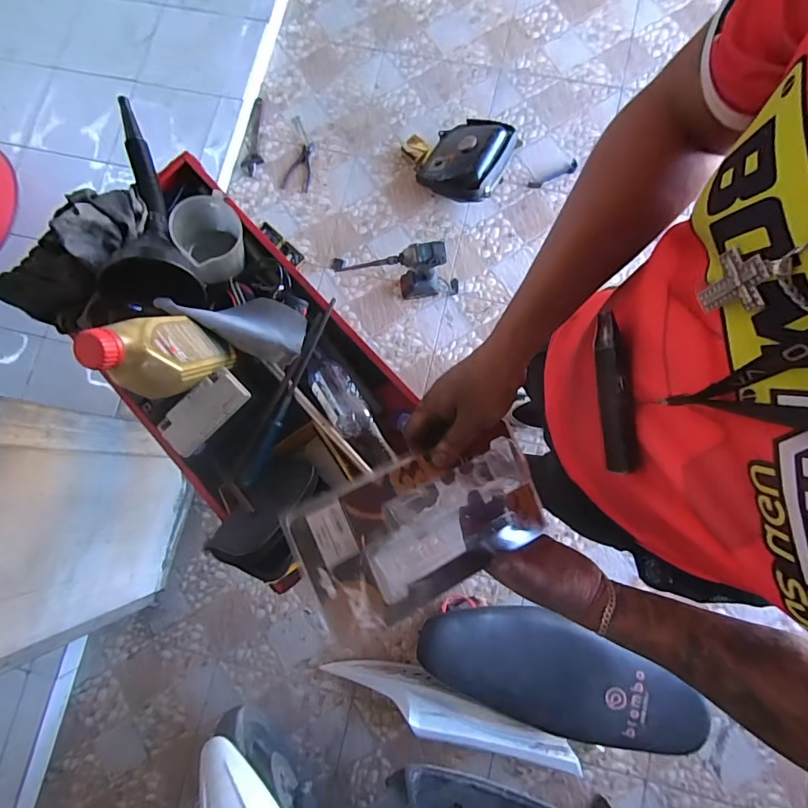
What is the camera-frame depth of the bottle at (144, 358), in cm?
58.4
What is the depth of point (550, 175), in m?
1.476
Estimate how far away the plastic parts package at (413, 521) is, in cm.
44.4
